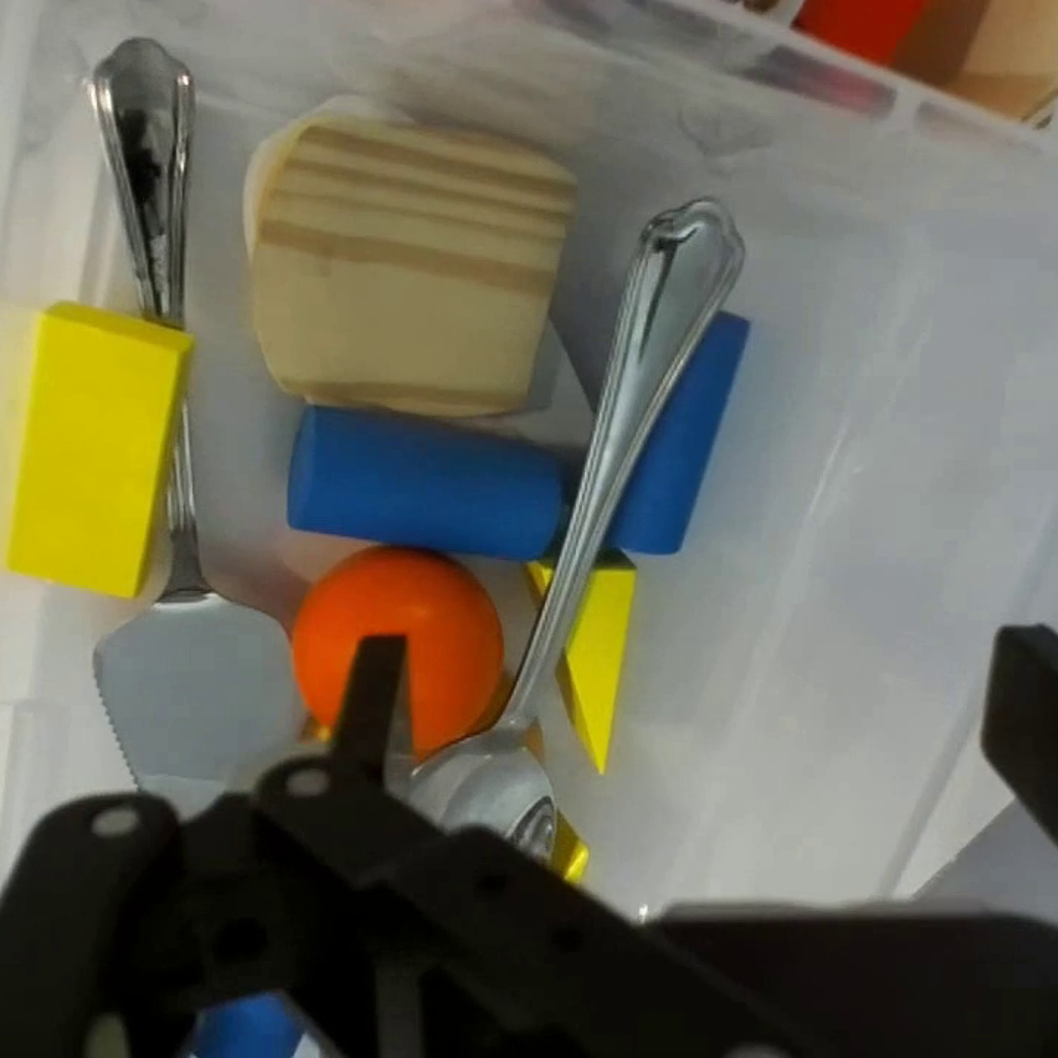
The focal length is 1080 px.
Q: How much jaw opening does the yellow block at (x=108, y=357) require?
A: 31 millimeters
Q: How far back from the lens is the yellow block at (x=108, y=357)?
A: 236 millimeters
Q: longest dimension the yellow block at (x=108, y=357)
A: 66 millimeters
